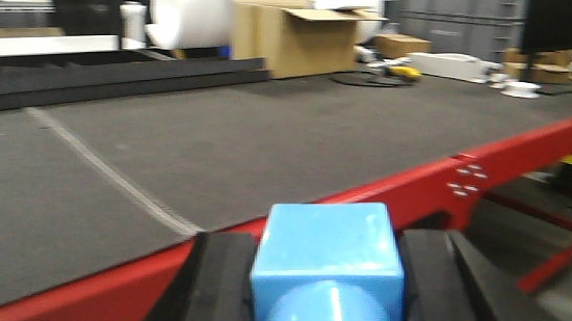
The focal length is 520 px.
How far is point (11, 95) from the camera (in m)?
1.27
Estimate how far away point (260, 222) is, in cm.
76.3
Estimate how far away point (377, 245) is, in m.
0.11
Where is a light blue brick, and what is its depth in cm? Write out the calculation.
Location: (326, 273)
Opposite edges: (253, 301), (405, 298)
Size in the image = sqrt((405 - 253)**2 + (301 - 298)**2) = 152 px
Physical size ~ 2.9 cm
Depth = focal length * physical size / size in the image = 520 * 2.9 / 152 = 9.9 cm
